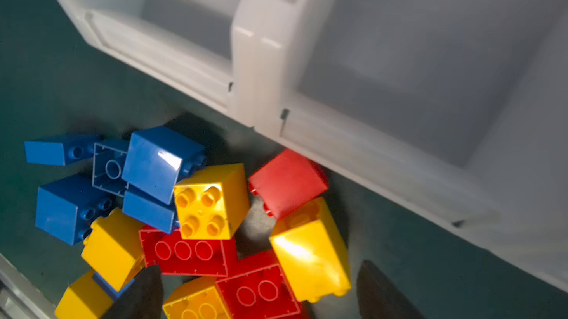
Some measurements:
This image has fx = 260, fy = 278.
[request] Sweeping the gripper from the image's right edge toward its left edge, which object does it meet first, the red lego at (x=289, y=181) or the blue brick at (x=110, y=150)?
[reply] the red lego
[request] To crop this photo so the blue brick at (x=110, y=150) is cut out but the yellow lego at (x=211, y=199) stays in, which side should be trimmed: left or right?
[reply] left
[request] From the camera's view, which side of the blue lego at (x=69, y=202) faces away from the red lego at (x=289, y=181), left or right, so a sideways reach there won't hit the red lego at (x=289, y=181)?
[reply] left
